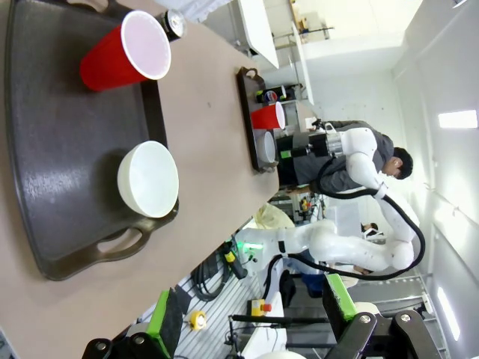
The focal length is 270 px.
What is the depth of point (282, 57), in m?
3.899
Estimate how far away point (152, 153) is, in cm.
39.4
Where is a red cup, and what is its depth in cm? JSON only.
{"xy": [127, 60], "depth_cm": 26.4}
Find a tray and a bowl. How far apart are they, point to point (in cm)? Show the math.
Tray: at (70, 134), depth ≈ 31.0 cm
Bowl: at (148, 183), depth ≈ 39.3 cm
Offset in the image plane ≈ 10.9 cm
Depth offset = 39.3 - 31.0 = 8.3 cm
Straight-line distance = √(offset in the image plane² + depth offset²) = √(10.9² + 8.3²) = 13.7 cm
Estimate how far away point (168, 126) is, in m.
0.524
